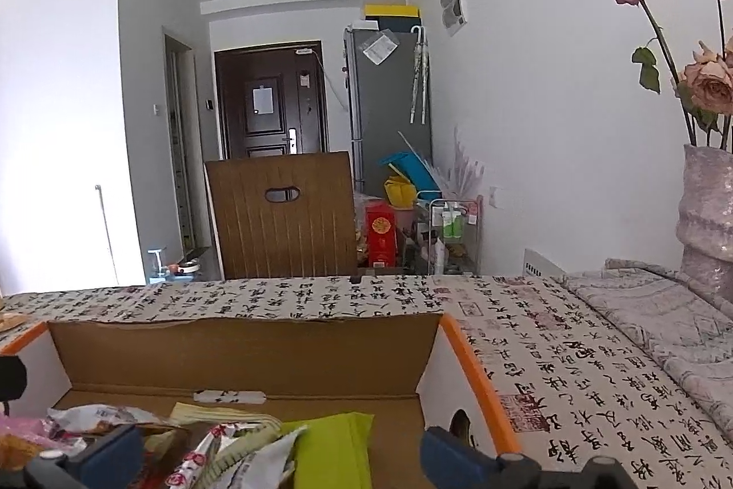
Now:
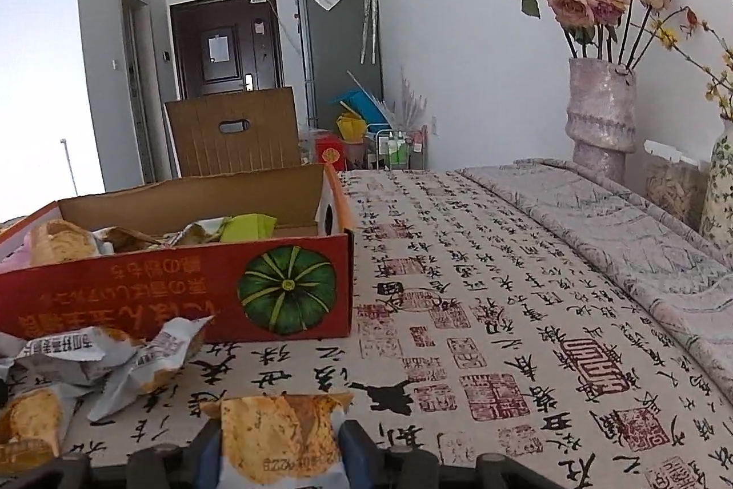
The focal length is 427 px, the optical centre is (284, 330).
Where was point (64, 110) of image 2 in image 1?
[101, 154]
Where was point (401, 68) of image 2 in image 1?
[454, 130]
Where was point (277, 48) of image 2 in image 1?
[323, 102]
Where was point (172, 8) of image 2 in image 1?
[217, 55]
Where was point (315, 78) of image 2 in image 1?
[363, 137]
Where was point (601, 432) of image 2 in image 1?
out of view
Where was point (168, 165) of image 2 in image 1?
[208, 225]
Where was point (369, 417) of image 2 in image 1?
out of view
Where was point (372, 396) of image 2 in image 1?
out of view
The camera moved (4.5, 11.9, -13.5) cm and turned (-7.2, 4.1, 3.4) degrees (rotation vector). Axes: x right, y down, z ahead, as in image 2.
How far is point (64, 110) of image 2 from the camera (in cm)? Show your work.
Match in image 1: (101, 154)
Lens distortion: too large to triangulate
Depth: about 231.6 cm
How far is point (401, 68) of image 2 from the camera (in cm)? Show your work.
Match in image 1: (454, 130)
Lens distortion: too large to triangulate
Depth: about 207.9 cm
